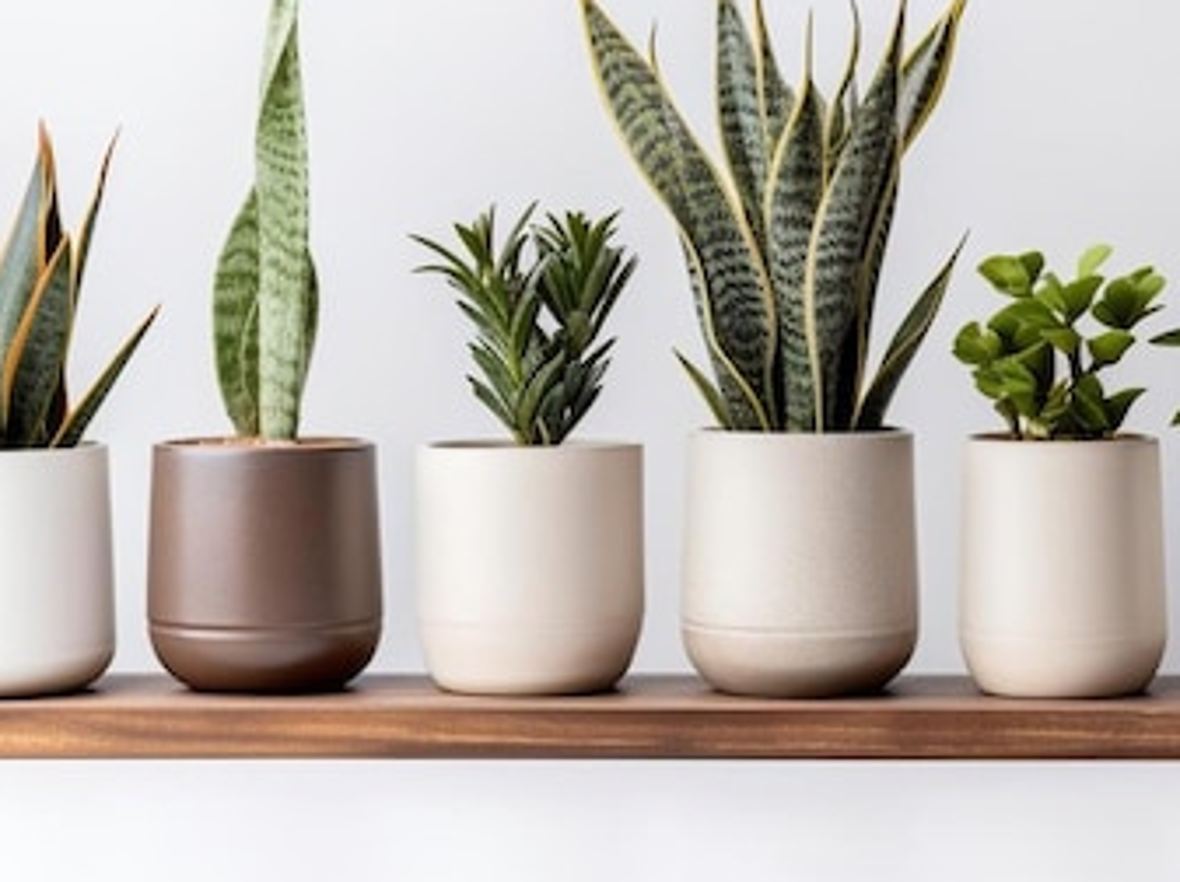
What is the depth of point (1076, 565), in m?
1.173
